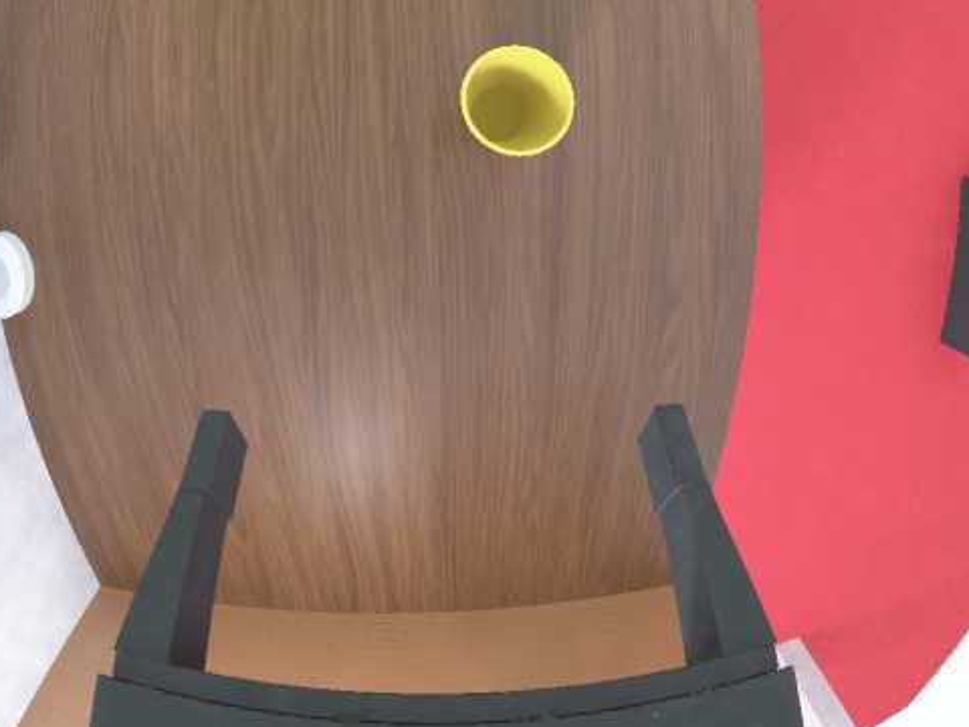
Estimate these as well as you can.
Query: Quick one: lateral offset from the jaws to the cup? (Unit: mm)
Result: right by 63 mm
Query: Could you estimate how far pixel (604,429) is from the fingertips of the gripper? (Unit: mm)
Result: ~388 mm
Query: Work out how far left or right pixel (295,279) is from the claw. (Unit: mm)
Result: left by 121 mm
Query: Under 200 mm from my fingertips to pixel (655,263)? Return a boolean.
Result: false
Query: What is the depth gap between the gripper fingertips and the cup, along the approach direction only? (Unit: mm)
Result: ~322 mm
